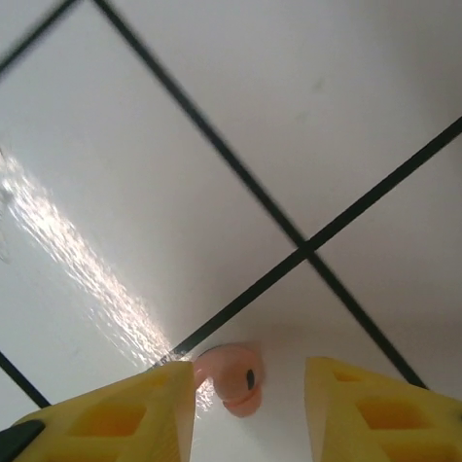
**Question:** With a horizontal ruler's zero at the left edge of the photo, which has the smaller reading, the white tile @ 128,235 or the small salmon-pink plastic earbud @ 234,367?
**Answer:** the white tile

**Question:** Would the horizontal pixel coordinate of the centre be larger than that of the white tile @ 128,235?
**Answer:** yes

